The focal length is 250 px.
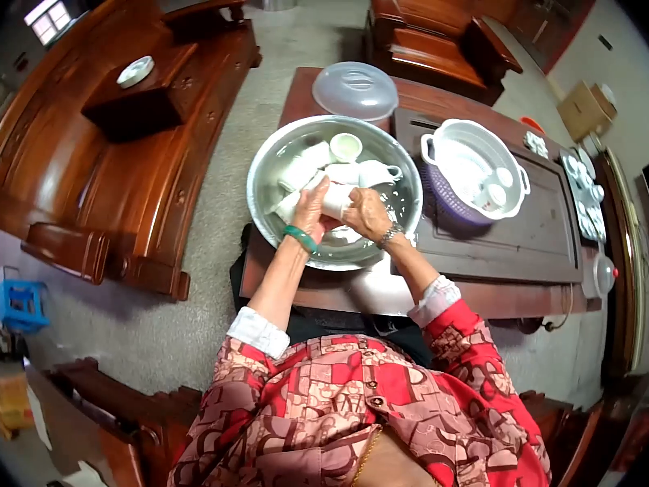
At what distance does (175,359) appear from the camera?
91.5 cm

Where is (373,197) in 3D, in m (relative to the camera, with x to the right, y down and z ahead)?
(0.077, -0.072, 0.385)

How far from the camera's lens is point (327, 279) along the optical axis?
0.65 metres

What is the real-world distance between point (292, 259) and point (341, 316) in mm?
739

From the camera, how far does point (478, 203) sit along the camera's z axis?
0.54 metres

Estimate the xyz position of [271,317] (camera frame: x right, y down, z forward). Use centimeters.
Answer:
(-7.6, 10.7, 34.3)

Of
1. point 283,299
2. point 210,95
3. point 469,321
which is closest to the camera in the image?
point 469,321

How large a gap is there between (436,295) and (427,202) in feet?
1.08

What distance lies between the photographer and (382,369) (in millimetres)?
257

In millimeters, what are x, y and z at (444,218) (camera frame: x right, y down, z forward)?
(289, -61, 553)

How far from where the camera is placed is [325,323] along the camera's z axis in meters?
1.05

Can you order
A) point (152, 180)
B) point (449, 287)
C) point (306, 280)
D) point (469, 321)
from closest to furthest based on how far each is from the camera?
point (469, 321) → point (449, 287) → point (306, 280) → point (152, 180)

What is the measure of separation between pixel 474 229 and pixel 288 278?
1.486 feet

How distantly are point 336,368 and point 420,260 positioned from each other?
0.628 ft

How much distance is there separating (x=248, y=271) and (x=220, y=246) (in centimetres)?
61.8

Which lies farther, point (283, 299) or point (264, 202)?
point (264, 202)

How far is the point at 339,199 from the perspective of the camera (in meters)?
0.40

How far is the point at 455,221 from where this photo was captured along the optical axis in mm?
540

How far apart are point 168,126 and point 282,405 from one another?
3.701ft

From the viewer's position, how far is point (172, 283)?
89.2 cm

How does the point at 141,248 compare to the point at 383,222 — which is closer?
the point at 383,222

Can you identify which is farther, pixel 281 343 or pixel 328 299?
pixel 328 299

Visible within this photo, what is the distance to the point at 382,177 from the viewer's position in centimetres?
51.7
